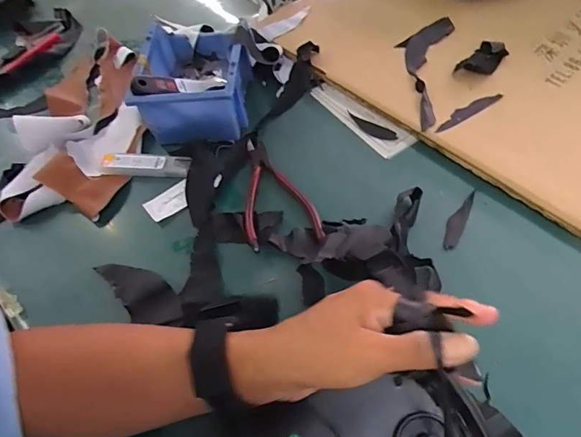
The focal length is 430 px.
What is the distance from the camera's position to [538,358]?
35.6 centimetres

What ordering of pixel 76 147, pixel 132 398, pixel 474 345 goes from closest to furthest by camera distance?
pixel 474 345
pixel 132 398
pixel 76 147

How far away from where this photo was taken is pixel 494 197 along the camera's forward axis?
0.447 metres

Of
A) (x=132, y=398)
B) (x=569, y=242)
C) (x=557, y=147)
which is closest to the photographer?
(x=132, y=398)

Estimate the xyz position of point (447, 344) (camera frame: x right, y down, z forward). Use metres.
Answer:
(0.087, 0.070, 0.234)

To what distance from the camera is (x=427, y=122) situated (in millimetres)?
492

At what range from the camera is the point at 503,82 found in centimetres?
53.0

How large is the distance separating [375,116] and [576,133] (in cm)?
22.2

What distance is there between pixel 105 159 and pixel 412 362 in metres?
0.418

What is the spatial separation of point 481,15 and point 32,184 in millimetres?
636

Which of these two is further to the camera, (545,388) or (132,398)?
(545,388)

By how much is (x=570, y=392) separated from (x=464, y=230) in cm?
16.5

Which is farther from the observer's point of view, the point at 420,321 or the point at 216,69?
the point at 216,69

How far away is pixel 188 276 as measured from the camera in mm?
428

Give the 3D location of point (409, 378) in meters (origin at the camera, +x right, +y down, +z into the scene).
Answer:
(0.083, 0.112, 0.294)

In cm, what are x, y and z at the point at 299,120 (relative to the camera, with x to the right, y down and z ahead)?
(1.2, -12.4, 54.7)

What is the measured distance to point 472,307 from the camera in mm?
280

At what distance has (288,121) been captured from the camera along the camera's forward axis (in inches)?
21.57

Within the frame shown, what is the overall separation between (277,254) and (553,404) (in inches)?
10.55

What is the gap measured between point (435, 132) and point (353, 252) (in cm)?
20.3

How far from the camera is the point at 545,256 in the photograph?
1.323 ft

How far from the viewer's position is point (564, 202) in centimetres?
42.2

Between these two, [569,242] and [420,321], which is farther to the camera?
[569,242]
